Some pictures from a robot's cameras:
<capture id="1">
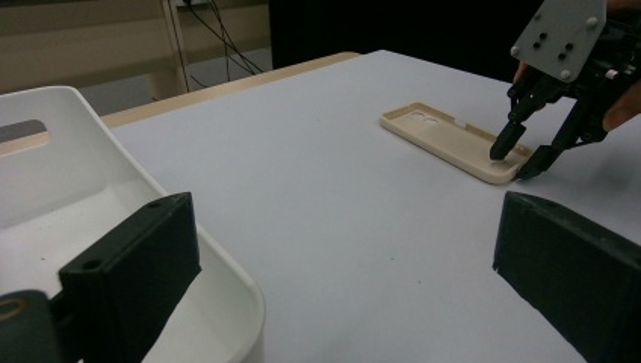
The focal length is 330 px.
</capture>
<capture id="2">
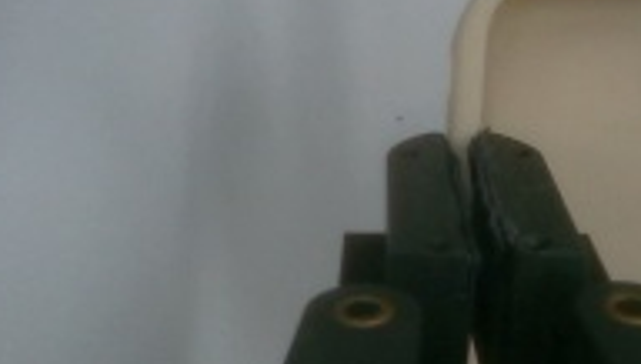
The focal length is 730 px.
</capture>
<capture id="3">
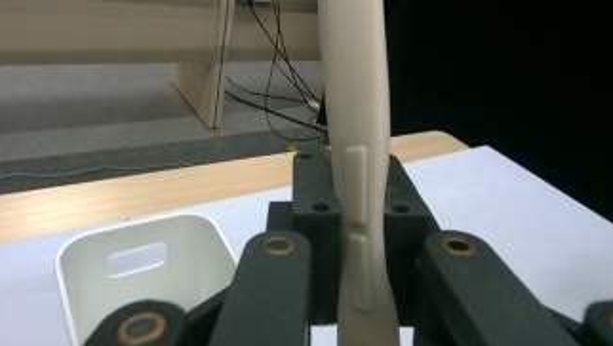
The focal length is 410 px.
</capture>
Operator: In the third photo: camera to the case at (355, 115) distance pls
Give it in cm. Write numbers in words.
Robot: eight centimetres
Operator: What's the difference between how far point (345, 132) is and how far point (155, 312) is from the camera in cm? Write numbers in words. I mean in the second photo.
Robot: three centimetres
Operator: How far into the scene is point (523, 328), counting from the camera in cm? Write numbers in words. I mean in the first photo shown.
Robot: twenty centimetres
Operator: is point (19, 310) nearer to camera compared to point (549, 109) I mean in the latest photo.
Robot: yep
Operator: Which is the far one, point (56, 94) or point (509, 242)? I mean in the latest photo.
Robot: point (56, 94)
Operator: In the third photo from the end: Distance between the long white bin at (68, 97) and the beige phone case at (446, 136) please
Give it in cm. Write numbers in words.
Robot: thirty-eight centimetres
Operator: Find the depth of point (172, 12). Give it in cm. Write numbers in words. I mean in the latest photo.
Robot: one hundred forty-seven centimetres
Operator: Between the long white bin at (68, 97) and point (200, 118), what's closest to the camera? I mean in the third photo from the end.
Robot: the long white bin at (68, 97)
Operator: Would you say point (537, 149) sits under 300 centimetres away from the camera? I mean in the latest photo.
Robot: yep
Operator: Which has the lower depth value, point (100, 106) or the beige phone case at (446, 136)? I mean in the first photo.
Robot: the beige phone case at (446, 136)
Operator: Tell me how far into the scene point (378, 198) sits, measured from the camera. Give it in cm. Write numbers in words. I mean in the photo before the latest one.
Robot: nineteen centimetres
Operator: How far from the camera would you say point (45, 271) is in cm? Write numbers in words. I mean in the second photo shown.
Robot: sixteen centimetres
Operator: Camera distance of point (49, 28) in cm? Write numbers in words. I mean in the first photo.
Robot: one hundred twenty-one centimetres
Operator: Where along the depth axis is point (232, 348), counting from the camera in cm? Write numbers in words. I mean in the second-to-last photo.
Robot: seventeen centimetres
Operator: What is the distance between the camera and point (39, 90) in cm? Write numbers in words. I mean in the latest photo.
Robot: one hundred eighty-five centimetres
